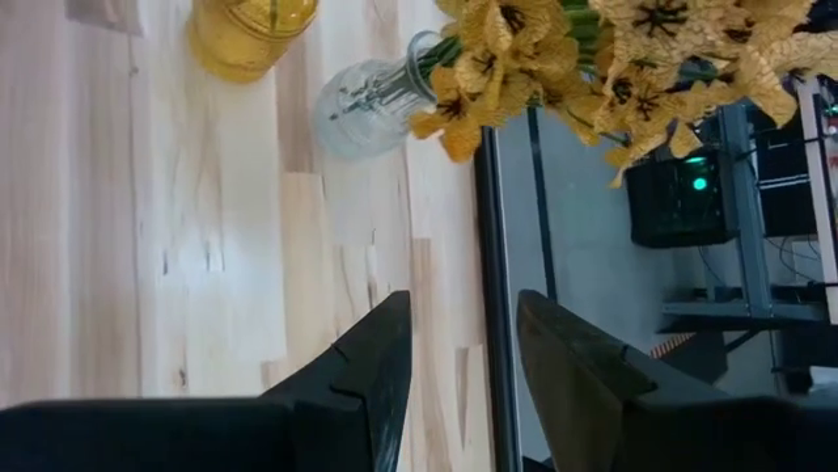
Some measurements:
The separation between the fingertips and the yellow vase measures 25.4 centimetres.
